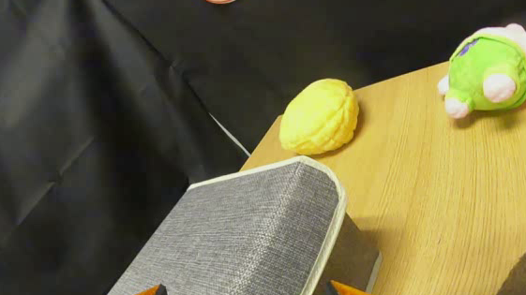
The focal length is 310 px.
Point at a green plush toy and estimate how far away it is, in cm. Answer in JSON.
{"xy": [488, 82], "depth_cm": 26.1}
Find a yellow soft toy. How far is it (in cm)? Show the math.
Position in the image: (317, 127)
Opposite edges: (282, 117), (357, 117)
Apparent size = 357 - 282 = 75 px
Actual size ≈ 14.0 cm
Depth = focal length × actual size / apparent size = 310 × 14.0 / 75 = 57.9 cm
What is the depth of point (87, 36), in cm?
96.7
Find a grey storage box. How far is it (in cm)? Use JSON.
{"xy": [255, 240], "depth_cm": 21.8}
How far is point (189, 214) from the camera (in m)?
0.338
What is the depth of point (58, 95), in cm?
88.8
